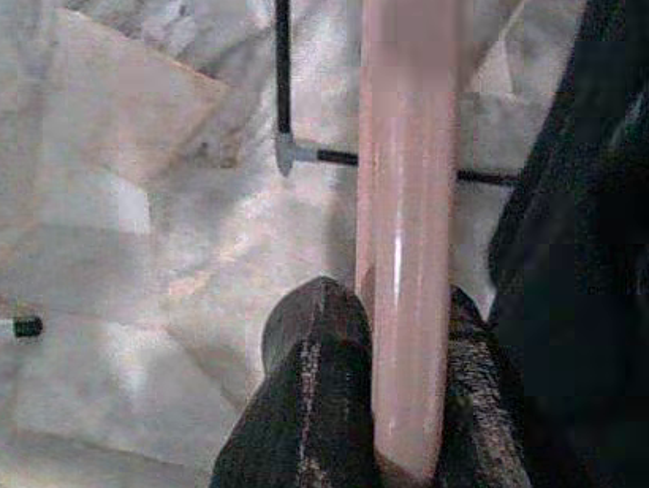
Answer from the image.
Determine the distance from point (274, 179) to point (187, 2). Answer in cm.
35.8 cm

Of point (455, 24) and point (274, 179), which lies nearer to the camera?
Point (455, 24)

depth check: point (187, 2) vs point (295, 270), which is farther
Point (187, 2)

